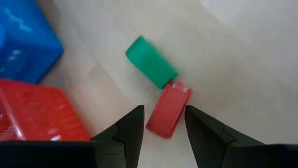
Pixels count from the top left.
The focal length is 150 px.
How far is it from the fingertips to the green stapler @ [151, 63]? Around 3.6 cm
How much higher or lower than the tool line is the blue basket @ [24, 42], as seen by the wrist camera? 4.8 cm up
offset fingertips→the red basket @ [37, 112], gripper frame, all three axes 9.6 cm left / 0.3 cm down / 0.3 cm forward
hmm, the blue basket @ [24, 42]... left of my hand or right? Left
